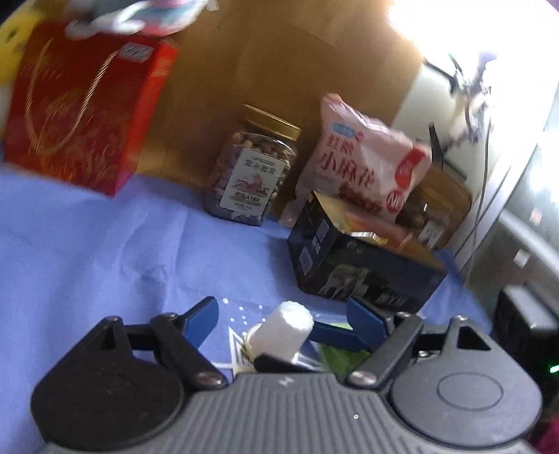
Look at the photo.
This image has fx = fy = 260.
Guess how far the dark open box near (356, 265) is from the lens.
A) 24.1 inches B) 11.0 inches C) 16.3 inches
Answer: B
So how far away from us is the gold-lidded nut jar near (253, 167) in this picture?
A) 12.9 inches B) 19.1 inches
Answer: A
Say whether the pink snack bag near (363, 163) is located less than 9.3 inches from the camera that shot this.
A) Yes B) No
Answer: B
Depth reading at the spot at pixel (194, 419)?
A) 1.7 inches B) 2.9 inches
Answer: A
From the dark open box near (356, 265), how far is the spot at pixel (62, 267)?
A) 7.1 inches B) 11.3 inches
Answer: B
